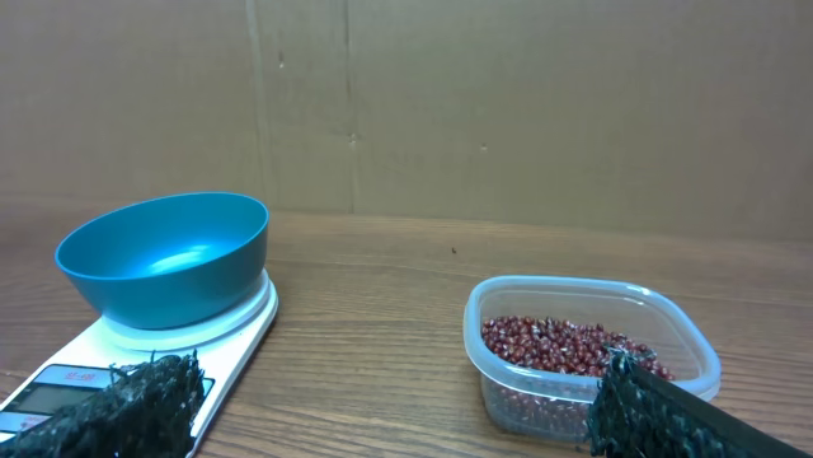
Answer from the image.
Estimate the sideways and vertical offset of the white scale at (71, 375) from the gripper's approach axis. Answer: Aligning the claw with the white scale at (71, 375) in the gripper frame takes 25.5cm left and 16.2cm down.
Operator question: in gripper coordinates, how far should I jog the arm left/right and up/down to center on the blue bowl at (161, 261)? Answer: To line the gripper up with the blue bowl at (161, 261) in its own frame, it should move 24.7cm left and 13.3cm down.
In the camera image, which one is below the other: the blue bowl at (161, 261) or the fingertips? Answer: The fingertips appear below the blue bowl at (161, 261) in the camera image.
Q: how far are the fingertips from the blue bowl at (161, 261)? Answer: Measured from the fingertips, the blue bowl is 40.4cm away.
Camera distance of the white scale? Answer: From the look of it, the white scale is 31.3cm from the camera.
